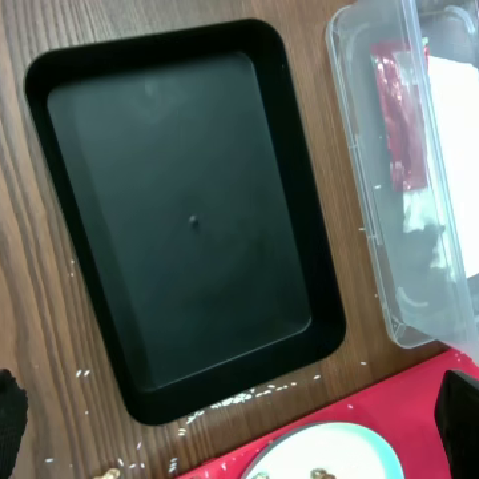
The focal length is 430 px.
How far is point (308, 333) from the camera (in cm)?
39.2
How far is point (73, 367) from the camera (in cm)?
33.3
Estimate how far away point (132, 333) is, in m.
0.346
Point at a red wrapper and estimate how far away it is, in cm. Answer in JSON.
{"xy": [406, 144], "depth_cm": 39.1}
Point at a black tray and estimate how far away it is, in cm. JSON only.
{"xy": [164, 108], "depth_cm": 34.1}
